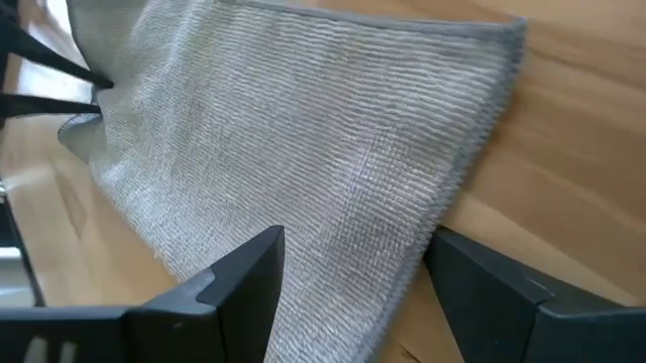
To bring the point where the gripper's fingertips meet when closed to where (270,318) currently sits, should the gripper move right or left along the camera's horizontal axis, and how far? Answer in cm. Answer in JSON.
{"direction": "left", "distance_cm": 2.7}

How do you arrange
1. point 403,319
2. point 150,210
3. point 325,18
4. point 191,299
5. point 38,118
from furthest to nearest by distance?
point 38,118 → point 150,210 → point 325,18 → point 403,319 → point 191,299

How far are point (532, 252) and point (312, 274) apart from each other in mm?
77

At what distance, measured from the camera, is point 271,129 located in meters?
0.15

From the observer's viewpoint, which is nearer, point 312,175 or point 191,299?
point 191,299

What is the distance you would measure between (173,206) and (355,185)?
0.406 feet

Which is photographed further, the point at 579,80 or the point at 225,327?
the point at 579,80

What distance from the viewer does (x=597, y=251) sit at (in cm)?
8.2

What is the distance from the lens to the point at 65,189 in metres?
0.29

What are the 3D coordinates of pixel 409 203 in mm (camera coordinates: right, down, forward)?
(26, 6, 108)

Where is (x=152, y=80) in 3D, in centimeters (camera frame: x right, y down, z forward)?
(-11.4, -6.7, 20.9)

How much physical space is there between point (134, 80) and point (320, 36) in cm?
16.0

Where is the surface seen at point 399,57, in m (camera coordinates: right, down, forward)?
(0.024, -0.044, 0.113)

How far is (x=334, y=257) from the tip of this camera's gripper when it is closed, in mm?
20

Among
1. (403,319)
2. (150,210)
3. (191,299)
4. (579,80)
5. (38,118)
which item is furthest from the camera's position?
(38,118)

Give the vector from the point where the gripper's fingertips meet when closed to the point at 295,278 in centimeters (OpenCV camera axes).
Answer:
(-2.5, 2.1, 2.6)

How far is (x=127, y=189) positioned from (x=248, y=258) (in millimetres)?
186

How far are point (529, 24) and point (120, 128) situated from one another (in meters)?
0.25

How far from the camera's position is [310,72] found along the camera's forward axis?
0.447ft

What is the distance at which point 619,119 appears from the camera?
0.262 feet

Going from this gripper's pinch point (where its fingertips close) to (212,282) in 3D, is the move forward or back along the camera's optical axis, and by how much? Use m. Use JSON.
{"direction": "back", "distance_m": 0.043}

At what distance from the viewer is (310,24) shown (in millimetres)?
136

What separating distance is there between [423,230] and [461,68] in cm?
5.2

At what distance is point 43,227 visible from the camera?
12.67 inches

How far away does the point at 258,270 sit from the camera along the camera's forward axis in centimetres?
7.8

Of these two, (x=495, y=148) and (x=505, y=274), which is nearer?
(x=505, y=274)

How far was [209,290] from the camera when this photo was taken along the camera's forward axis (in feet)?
0.21
